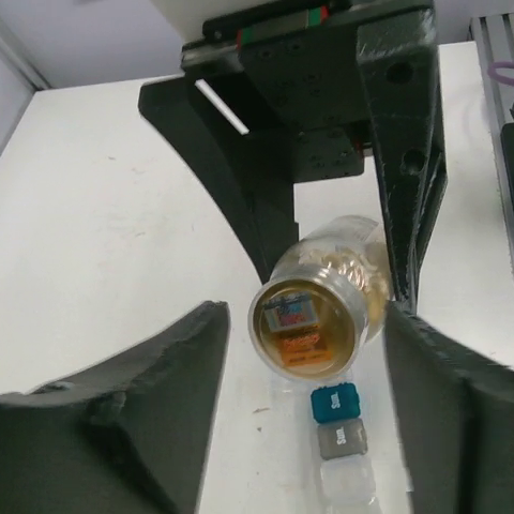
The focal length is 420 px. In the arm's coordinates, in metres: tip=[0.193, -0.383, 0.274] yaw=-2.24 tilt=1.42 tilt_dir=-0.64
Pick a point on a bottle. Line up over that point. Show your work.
Bottle: at (318, 310)
Spot straight below the gripper: (303, 312)
Error right in the image ≈ 0.007 m
Error up in the image ≈ -0.004 m
Image right, in the arm's axes = (cos(yaw), sin(yaw)) = (cos(-2.24), sin(-2.24)) = (-0.620, -0.784)
Image up, in the arm's axes = (-sin(yaw), cos(yaw)) = (0.784, -0.620)
Move = error right × image right + error up × image up = 0.007 × (-0.620, -0.784) + (-0.004) × (0.784, -0.620) = (-0.007, -0.003) m
Goal = tip + move = (0.193, -0.383) + (-0.007, -0.003) = (0.186, -0.386) m
Distance to move = √((-0.007)² + (-0.003)²) = 0.008 m
Already lined up (within 0.02 m)? 0.008 < 0.02, so yes
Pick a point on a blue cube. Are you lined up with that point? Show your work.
Blue cube: at (335, 404)
Spot straight below the gripper: (303, 312)
Error right in the image ≈ -0.021 m (measured in the arm's xy plane; from this camera angle, the point appears right of the landing spot)
Error up in the image ≈ 0.017 m (measured in the arm's xy plane; from this camera angle, the point appears below the landing spot)
Image right, in the arm's axes = (cos(yaw), sin(yaw)) = (cos(-2.24), sin(-2.24)) = (-0.620, -0.784)
Image up, in the arm's axes = (-sin(yaw), cos(yaw)) = (0.784, -0.620)
Move = error right × image right + error up × image up = -0.021 × (-0.620, -0.784) + 0.017 × (0.784, -0.620) = (0.026, 0.006) m
Goal = tip + move = (0.193, -0.383) + (0.026, 0.006) = (0.219, -0.377) m
Distance to move = √(0.026² + 0.006²) = 0.027 m
Lined up (within 0.02 m)? 0.027 ≥ 0.02, so no
